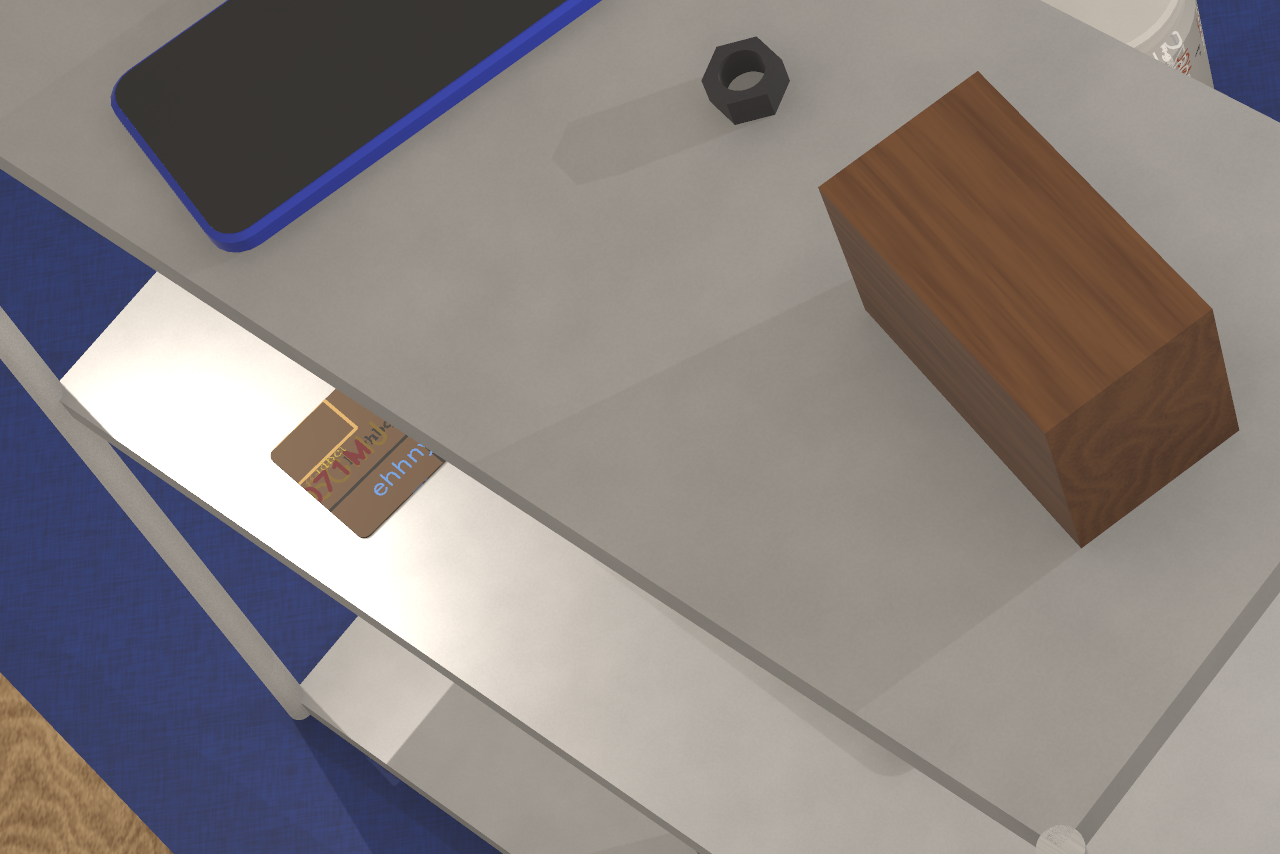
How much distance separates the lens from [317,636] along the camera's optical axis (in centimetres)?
154.7

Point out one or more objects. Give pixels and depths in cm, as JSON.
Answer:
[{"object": "nut", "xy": [741, 63], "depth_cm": 95.1}]

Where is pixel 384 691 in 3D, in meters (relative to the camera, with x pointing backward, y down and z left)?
(-1.511, 0.112, 0.109)

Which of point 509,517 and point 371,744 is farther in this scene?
point 371,744

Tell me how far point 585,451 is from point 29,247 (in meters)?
0.83

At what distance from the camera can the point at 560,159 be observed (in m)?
0.96

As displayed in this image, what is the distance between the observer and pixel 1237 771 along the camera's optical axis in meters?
1.11

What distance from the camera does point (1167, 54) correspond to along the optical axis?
1.43 m

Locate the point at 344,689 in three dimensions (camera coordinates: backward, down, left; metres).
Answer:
(-1.516, 0.112, 0.126)

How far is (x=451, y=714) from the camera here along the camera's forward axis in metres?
1.50

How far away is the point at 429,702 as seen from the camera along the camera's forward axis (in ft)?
4.93

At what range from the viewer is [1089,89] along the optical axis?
0.92 meters

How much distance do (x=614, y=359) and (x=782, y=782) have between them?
268mm

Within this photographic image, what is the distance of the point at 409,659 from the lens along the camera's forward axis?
4.971 feet

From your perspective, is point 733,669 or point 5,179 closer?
point 733,669

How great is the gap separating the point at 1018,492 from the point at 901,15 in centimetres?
15.0

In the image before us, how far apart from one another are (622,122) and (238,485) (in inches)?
13.56

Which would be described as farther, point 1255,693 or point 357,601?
point 357,601
